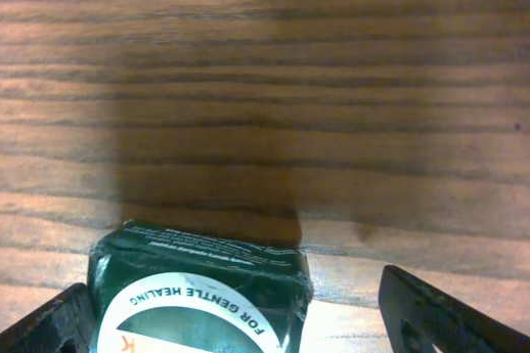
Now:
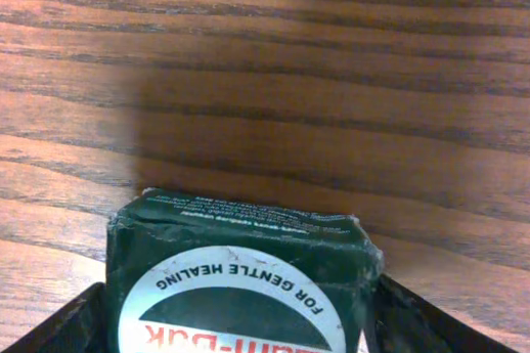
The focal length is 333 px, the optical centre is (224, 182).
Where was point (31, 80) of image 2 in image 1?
[22, 144]
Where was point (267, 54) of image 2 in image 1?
[219, 111]
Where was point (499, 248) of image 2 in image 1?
[430, 256]
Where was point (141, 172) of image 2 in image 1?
[121, 215]
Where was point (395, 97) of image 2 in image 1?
[327, 139]
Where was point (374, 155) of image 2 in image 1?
[316, 186]
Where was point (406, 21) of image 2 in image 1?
[329, 78]
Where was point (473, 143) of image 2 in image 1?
[396, 171]
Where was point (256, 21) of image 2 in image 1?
[207, 85]
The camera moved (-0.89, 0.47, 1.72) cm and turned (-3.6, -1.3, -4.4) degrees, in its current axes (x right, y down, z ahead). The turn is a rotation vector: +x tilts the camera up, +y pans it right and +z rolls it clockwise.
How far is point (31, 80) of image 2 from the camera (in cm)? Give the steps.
Same point in image 1: (22, 144)
Lens distortion: small
Without the rotation = (22, 144) rotated by (3.6, 1.3, 4.4) degrees = (34, 108)
Parallax in y = 108 - 80 = 28 px
Pixels from centre = 108 - 182 = -74 px
Depth = (focal length · move down - pixels from centre · move ahead) / parallax = (333 · 0.47 - (-74) · 1.72) / 28 = (156.51 - (-127.28)) / 28 = 283.79 / 28 = 10.1 cm
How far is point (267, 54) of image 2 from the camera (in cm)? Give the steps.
Same point in image 1: (219, 111)
Lens distortion: small
Without the rotation = (219, 111) rotated by (3.6, 1.3, 4.4) degrees = (233, 89)
Parallax in y = 89 - 54 = 35 px
Pixels from centre = 89 - 182 = -93 px
Depth = (focal length · move down - pixels from centre · move ahead) / parallax = (333 · 0.47 - (-93) · 1.72) / 35 = (156.51 - (-159.96)) / 35 = 316.47 / 35 = 9.0 cm
